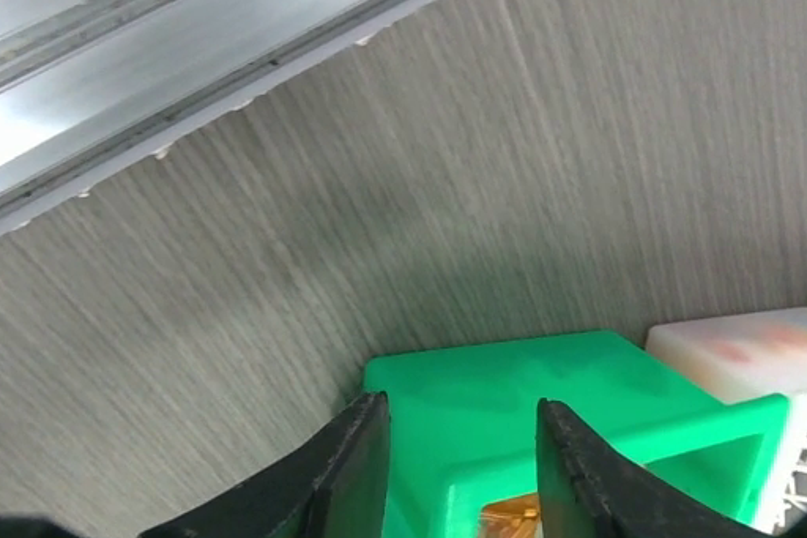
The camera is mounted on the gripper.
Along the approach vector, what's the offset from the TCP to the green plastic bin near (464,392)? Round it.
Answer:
3cm
